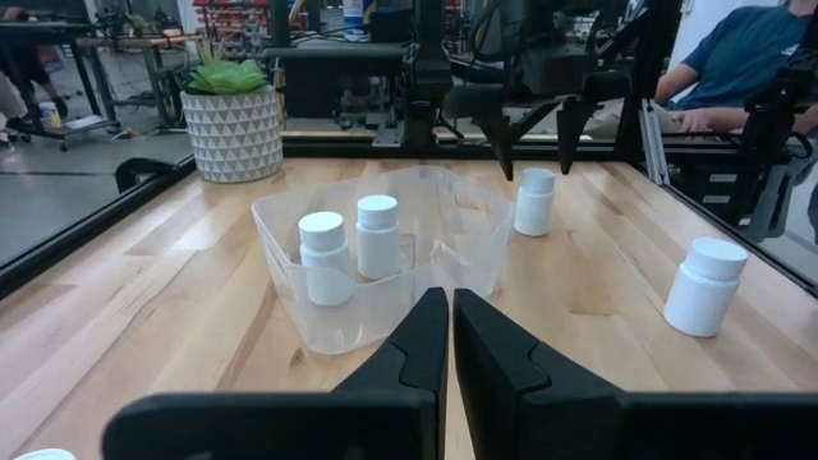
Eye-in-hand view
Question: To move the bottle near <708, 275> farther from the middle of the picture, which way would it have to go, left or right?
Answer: right

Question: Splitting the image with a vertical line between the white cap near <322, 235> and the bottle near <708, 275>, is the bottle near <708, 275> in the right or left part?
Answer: right

